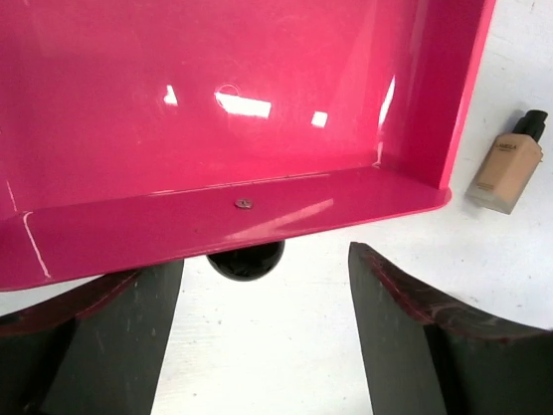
Operator: Tell which is farther away: the pink drawer at pixel [216, 83] or point [546, 326].
Robot: point [546, 326]
Operator: Tell which is farther away: point [108, 0] or point [348, 353].
Robot: point [348, 353]
Operator: Tell which is farther away: point [69, 195] or point [334, 382].
Robot: point [334, 382]
Operator: What's the depth of point [109, 73] in this frame? No need to be exact.
Robot: 13 centimetres
Operator: Depth reading at point [347, 210]? No need to be exact.
Robot: 14 centimetres
